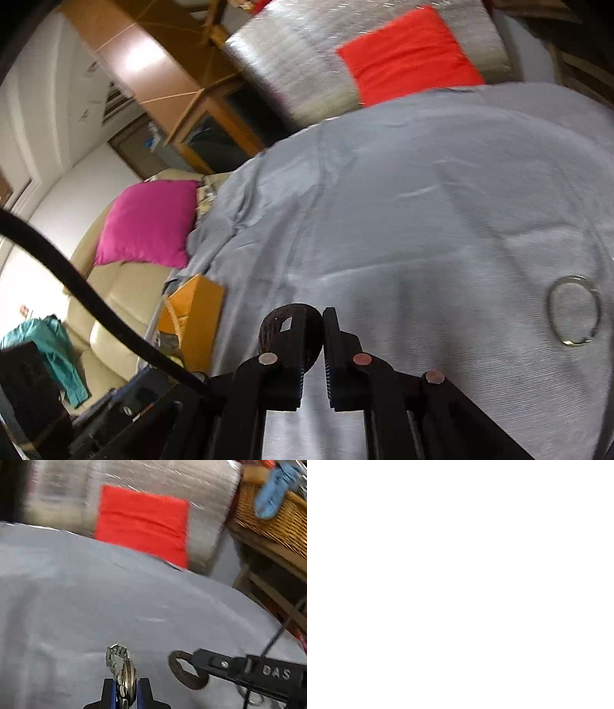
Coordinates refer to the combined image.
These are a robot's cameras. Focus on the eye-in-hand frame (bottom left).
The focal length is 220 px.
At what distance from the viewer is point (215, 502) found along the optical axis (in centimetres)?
103.4

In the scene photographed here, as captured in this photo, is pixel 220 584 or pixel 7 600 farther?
pixel 220 584

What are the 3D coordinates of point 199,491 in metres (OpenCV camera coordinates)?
(0.234, -0.462, 1.013)

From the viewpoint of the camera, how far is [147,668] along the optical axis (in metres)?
0.324

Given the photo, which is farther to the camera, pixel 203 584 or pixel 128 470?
pixel 128 470

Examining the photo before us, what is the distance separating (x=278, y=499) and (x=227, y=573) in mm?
638

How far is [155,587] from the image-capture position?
2.030 feet

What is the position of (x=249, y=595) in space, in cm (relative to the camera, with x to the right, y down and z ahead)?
(55.5, 4.2, 119.8)

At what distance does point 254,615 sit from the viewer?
0.662 m

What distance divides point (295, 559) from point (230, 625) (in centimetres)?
39.3

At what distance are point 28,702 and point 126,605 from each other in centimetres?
30.6

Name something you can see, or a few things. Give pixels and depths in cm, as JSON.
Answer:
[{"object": "grey-covered bed", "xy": [51, 604], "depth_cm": 41.2}]

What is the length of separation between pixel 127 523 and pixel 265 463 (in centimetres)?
63.8

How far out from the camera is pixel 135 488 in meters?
0.970

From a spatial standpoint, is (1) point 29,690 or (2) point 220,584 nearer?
(1) point 29,690

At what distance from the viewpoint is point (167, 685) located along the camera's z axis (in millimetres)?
302

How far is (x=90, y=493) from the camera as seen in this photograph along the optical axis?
37.05 inches

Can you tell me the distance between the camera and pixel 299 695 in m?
0.104
